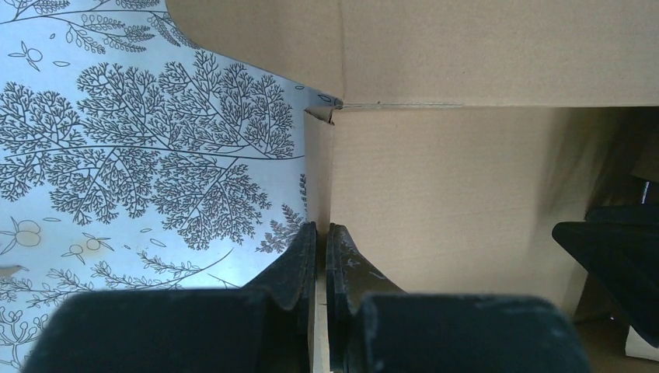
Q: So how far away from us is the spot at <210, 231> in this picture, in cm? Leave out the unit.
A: 19.3
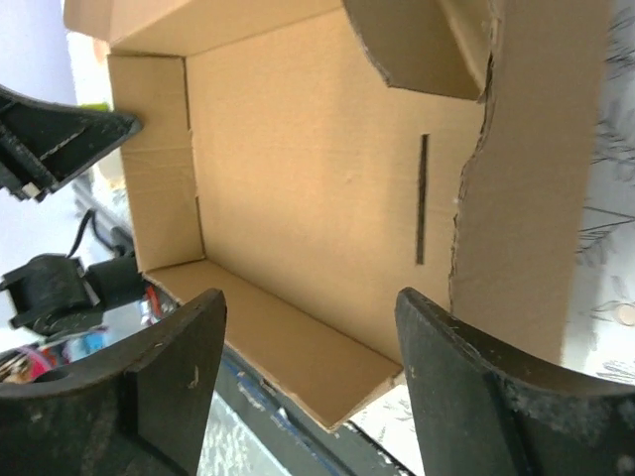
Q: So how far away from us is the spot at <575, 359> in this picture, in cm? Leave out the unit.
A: 18.7
